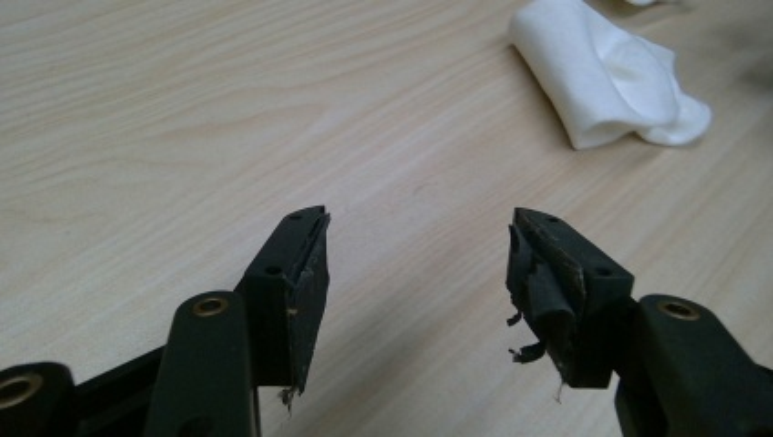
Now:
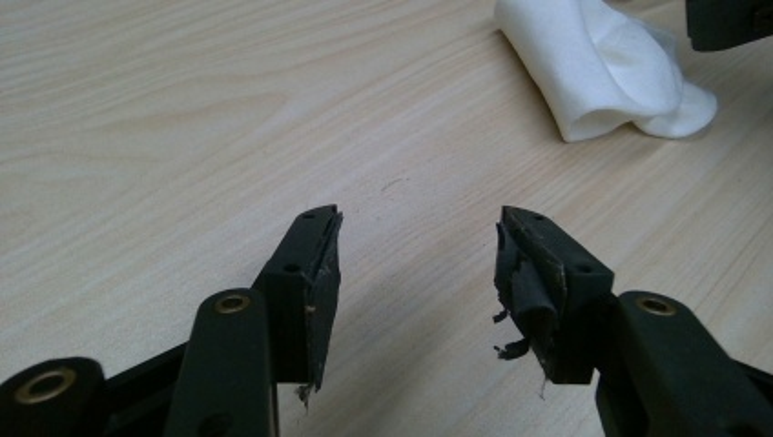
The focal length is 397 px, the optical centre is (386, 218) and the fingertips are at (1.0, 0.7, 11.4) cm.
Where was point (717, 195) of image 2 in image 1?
[712, 197]
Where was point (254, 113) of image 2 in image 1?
[295, 122]
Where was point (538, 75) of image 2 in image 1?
[549, 88]
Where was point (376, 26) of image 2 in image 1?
[400, 40]
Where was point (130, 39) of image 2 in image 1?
[177, 53]
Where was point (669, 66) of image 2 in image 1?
[668, 80]
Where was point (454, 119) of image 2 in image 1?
[474, 128]
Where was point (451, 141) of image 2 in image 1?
[472, 148]
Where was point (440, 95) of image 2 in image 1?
[460, 106]
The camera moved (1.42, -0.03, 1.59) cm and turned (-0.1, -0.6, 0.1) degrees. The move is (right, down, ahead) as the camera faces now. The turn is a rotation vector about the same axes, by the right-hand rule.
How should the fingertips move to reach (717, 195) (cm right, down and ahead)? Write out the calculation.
Match in image 1: (712, 197)
Lens distortion: small
Without the rotation = (712, 197) rotated by (0.1, 0.6, -0.1) degrees = (719, 196)
Shift in x = 719 - 717 = 2 px, too small to triangulate
Depth by eye ~ 16.6 cm
Right of the camera ~ 14.0 cm
Down from the camera ~ -1.0 cm
From the fingertips = (right, down, depth) - fingertips = (14.0, -1.0, 16.6) - (1.0, 0.7, 11.4) = (13.0, -1.7, 5.2) cm
Would closing now pinch that exact spot? no
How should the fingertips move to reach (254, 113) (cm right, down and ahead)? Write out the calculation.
Match in image 1: (295, 122)
Lens distortion: small
Without the rotation = (295, 122) rotated by (0.1, 0.6, -0.1) degrees = (299, 122)
Shift in x = 299 - 254 = 45 px
Pixels from centre = 299 - 386 = -87 px
Depth = (focal length * move right - pixels from centre * move ahead) / shift = (397 * 1.42 - (-87) * 1.59) / 45 = (563.74 - (-138.33)) / 45 = 702.07 / 45 = 15.6 cm
Right of the camera = (x - centre x) * depth / focal length = (254 - 386) * 15.6 / 397 = -5.2 cm
Down from the camera = (y - centre y) * depth / focal length = (113 - 218) * 15.6 / 397 = -4.1 cm
From the fingertips = (right, down, depth) - fingertips = (-5.2, -4.1, 15.6) - (1.0, 0.7, 11.4) = (-6.2, -4.8, 4.2) cm
Would closing now pinch that exact spot? no
